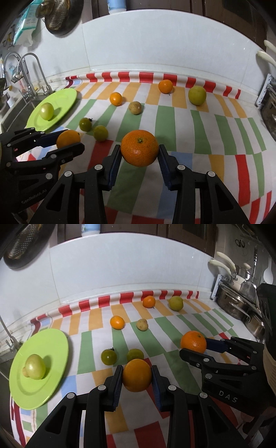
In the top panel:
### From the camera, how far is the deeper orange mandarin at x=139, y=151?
Its depth is about 3.8 inches.

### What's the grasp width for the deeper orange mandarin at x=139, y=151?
Just about 1.6 inches.

